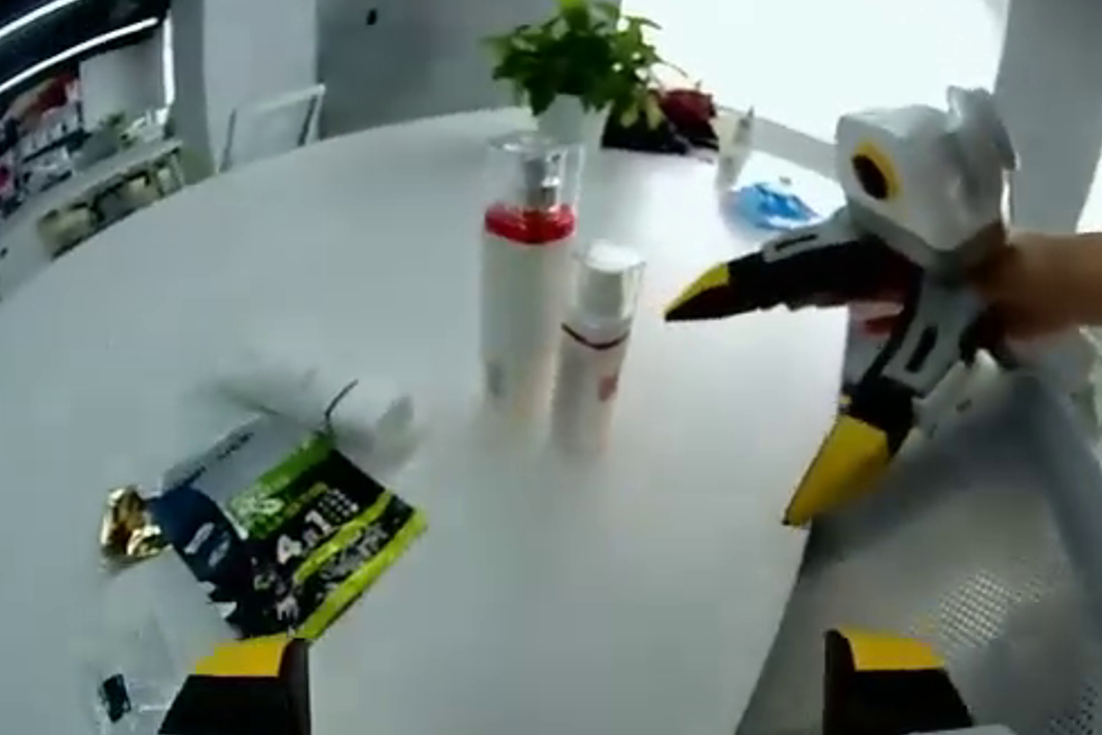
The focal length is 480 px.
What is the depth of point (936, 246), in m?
0.13
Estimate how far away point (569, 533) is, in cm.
24.3
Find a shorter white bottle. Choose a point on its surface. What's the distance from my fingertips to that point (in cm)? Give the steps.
Where the fingertips would meet: at (541, 619), depth: about 12.4 cm
Shorter white bottle: at (609, 269), depth: about 20.1 cm
Forward = object depth - fingertip depth = 20.1 - 12.4 = 7.7 cm
Right of the fingertips: about 2.8 cm
Down from the fingertips: about -12.4 cm
Straight-line distance = sqrt(forward^2 + right^2 + down^2) = sqrt(7.7^2 + 2.8^2 + (-12.4)^2) = 14.9 cm
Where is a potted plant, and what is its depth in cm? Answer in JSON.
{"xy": [580, 66], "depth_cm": 70.4}
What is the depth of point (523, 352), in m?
0.26
